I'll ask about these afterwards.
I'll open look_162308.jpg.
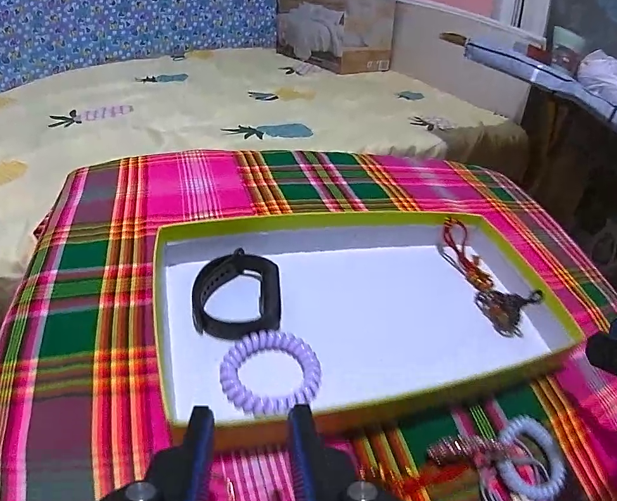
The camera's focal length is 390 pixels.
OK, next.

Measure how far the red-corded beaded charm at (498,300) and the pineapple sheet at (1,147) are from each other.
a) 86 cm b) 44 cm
a)
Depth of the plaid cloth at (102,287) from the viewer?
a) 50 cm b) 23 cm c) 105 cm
b)
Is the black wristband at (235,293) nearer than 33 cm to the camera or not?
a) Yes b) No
a)
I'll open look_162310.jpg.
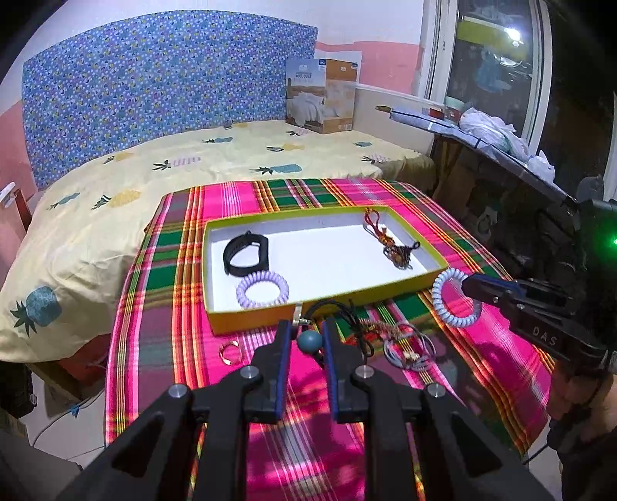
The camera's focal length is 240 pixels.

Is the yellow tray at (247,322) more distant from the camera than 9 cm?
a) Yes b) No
a)
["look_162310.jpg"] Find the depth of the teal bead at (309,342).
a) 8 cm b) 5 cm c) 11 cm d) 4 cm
c)
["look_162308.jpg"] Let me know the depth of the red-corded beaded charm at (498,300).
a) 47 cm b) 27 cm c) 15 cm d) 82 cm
b)
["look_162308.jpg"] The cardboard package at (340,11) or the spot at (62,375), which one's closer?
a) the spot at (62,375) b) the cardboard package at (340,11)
a)
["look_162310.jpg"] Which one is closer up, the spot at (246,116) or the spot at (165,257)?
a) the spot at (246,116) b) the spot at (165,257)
b)
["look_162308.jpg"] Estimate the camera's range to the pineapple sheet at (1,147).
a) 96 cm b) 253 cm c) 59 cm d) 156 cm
c)
